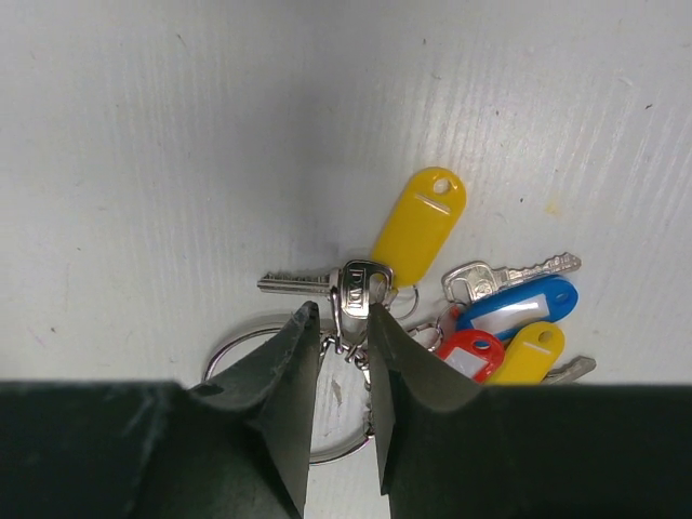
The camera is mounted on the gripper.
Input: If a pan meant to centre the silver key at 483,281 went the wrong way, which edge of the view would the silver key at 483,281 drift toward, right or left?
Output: right
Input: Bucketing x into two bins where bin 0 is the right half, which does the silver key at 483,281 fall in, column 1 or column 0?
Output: column 0
